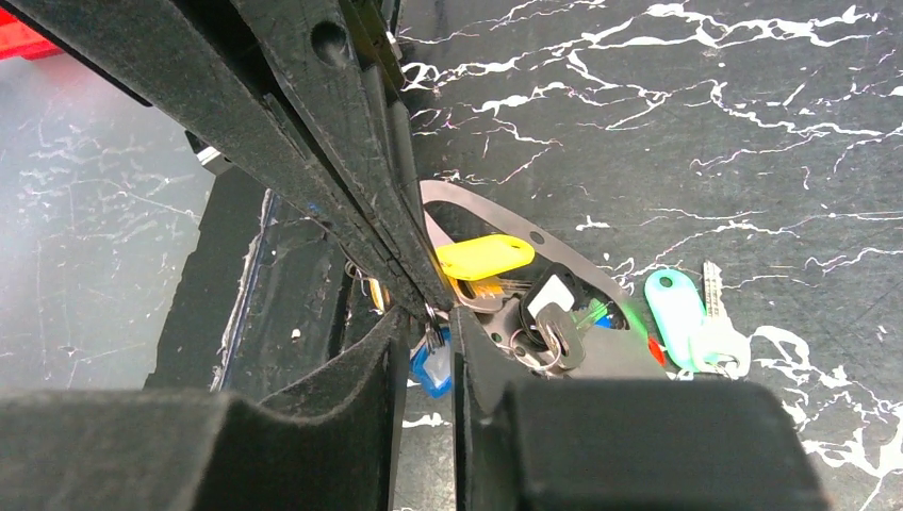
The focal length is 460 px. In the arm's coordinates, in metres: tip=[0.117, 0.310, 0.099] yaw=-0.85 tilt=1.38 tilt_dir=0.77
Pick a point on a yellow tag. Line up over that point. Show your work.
Yellow tag: pixel (480, 258)
Where the gripper would land: (427, 314)
Offset right in the picture ≈ 0.015 m
Offset up in the picture ≈ 0.025 m
Picture right, in the arm's axes = (cos(yaw), sin(yaw)) = (cos(-0.85), sin(-0.85)) = (0.660, -0.751)
Picture up, in the arm's axes = (-sin(yaw), cos(yaw)) = (0.751, 0.660)
Move = offset right × picture right + offset up × picture up = 0.015 × (0.660, -0.751) + 0.025 × (0.751, 0.660) = (0.029, 0.005) m
Goal = tip + move = (0.117, 0.310) + (0.029, 0.005) = (0.146, 0.315) m
Length of the move = √(0.029² + 0.005²) = 0.029 m
Already lined up (within 0.02 m)? 0.029 ≥ 0.02, so no
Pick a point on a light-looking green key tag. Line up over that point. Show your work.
Light-looking green key tag: pixel (672, 295)
Where the gripper would land: (427, 314)
Offset right in the picture ≈ 0.092 m
Offset up in the picture ≈ 0.029 m
Picture right, in the arm's axes = (cos(yaw), sin(yaw)) = (cos(-0.85), sin(-0.85)) = (0.660, -0.751)
Picture up, in the arm's axes = (-sin(yaw), cos(yaw)) = (0.751, 0.660)
Move = offset right × picture right + offset up × picture up = 0.092 × (0.660, -0.751) + 0.029 × (0.751, 0.660) = (0.082, -0.050) m
Goal = tip + move = (0.117, 0.310) + (0.082, -0.050) = (0.199, 0.260) m
Length of the move = √(0.082² + (-0.050)²) = 0.096 m
Already lined up (within 0.02 m)? 0.096 ≥ 0.02, so no
